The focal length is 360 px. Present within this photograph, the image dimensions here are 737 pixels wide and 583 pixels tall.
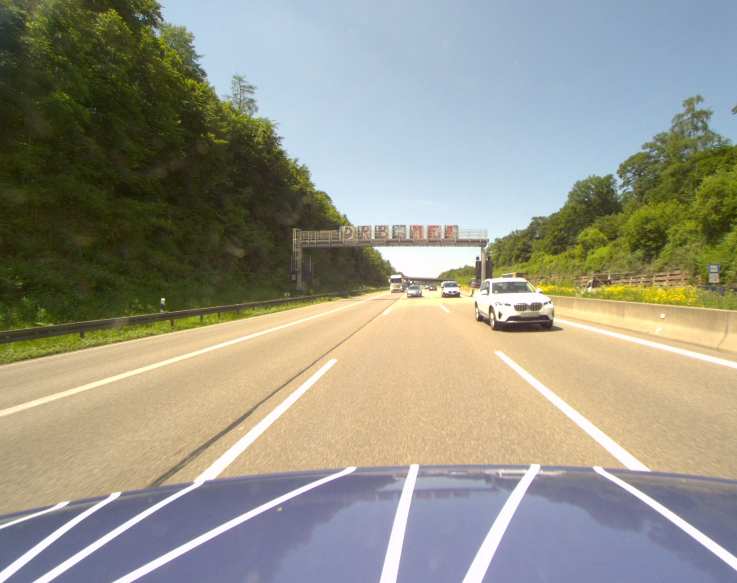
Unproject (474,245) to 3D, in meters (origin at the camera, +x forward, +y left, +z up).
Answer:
(37.62, -11.83, 4.99)

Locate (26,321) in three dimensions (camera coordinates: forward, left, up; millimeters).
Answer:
(14238, 11714, -1045)

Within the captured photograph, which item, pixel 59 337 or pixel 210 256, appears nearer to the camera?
pixel 59 337

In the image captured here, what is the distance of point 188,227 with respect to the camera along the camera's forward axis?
32264 mm

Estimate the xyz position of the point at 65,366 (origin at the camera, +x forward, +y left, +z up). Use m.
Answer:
(9.54, 7.03, -1.76)

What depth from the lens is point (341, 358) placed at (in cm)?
848

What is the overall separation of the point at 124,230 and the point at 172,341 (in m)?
15.0

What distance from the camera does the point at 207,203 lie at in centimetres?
3848

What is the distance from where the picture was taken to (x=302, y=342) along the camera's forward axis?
1136cm

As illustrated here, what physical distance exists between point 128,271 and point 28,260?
427 centimetres

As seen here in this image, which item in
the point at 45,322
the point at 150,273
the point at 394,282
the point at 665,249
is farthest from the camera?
the point at 394,282

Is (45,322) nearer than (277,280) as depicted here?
Yes

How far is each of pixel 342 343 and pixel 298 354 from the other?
180 cm

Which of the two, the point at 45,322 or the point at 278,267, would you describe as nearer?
the point at 45,322

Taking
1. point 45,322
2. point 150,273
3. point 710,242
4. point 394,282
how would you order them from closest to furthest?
point 45,322, point 150,273, point 710,242, point 394,282

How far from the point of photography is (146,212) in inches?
1015

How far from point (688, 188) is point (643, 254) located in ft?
141

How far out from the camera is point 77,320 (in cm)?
1577

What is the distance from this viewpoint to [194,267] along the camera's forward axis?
98.9ft

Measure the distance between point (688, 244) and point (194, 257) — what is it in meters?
49.3

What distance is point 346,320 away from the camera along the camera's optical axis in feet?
58.3

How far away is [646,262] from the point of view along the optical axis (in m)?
41.9

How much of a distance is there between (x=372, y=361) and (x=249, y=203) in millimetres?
40926
